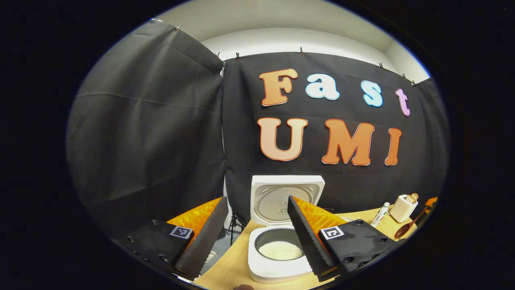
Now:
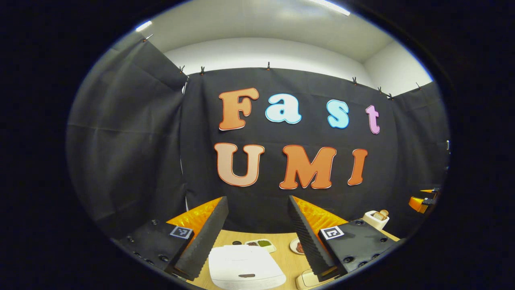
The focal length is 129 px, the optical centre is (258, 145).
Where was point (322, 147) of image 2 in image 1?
[361, 122]
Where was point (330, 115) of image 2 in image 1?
[365, 94]
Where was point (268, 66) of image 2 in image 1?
[300, 50]
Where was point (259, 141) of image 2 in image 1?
[302, 115]
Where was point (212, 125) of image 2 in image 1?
[254, 102]
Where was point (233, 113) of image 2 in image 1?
[275, 90]
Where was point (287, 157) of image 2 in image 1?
[329, 130]
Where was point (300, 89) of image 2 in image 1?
[334, 70]
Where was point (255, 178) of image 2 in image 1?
[298, 151]
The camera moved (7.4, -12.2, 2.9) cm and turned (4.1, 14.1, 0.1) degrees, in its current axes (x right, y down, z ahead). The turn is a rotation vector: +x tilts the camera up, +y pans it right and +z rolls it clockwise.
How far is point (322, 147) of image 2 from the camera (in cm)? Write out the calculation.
Match in image 1: (361, 122)
Lens distortion: too large to triangulate
Depth by eye ≈ 70.0 cm
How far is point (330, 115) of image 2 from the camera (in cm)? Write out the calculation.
Match in image 1: (365, 94)
Lens distortion: too large to triangulate
Depth by eye ≈ 70.8 cm
